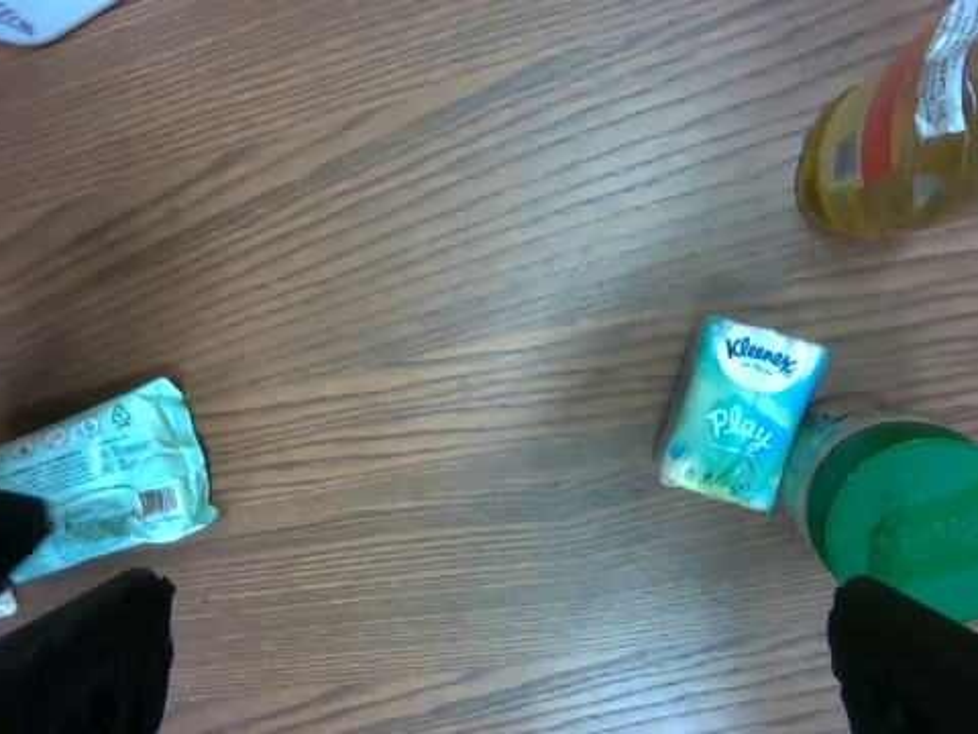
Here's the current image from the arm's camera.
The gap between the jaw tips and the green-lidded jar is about 17.7cm.
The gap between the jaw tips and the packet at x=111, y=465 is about 31.8cm.
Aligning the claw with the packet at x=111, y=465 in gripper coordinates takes 20.9cm to the left and 11.5cm down.
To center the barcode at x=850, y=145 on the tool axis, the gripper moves 11.1cm to the right and 4.7cm up.
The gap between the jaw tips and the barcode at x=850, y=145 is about 20.0cm.
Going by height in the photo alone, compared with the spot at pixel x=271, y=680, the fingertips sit higher.
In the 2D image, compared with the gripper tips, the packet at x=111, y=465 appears higher.
